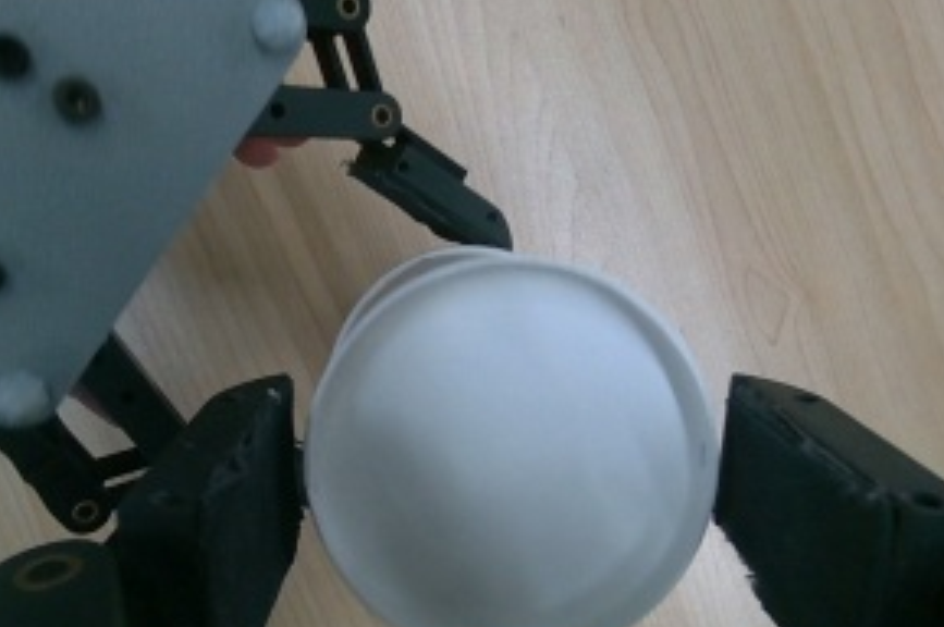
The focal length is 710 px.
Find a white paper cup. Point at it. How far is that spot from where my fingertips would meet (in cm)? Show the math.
Where the fingertips would meet: pixel (502, 422), depth ≈ 11.2 cm
White paper cup: pixel (511, 445), depth ≈ 9.0 cm
Forward = object depth - fingertip depth = 9.0 - 11.2 = -2.2 cm
Right of the fingertips ≈ -0.1 cm
Down from the fingertips ≈ 0.2 cm
Straight-line distance = sqrt(forward^2 + right^2 + down^2) = sqrt((-2.2)^2 + (-0.1)^2 + 0.2^2) = 2.2 cm
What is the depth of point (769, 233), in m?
0.27
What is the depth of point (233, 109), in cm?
8.4
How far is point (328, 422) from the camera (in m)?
0.09
